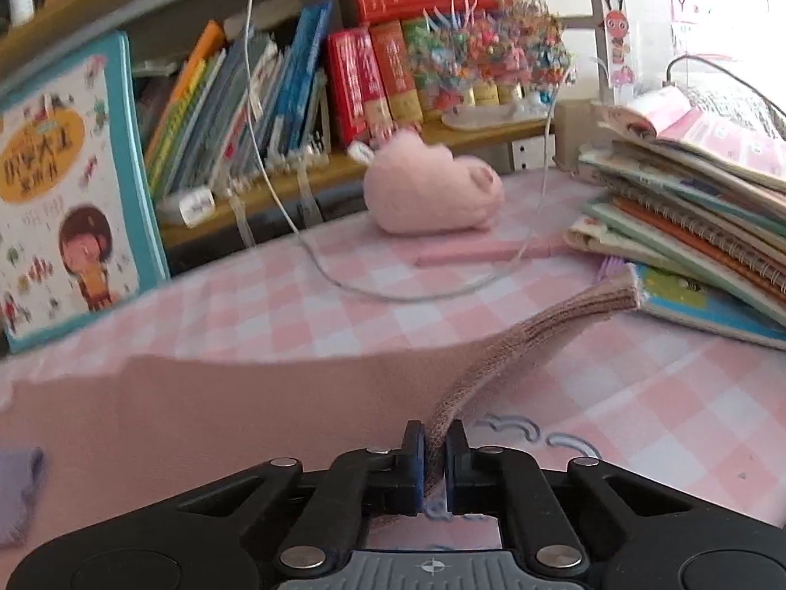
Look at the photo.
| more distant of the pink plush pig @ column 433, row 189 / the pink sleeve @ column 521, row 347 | The pink plush pig |
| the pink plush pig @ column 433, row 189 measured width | 10.5 cm |
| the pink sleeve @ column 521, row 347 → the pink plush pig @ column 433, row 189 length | 22.8 cm |
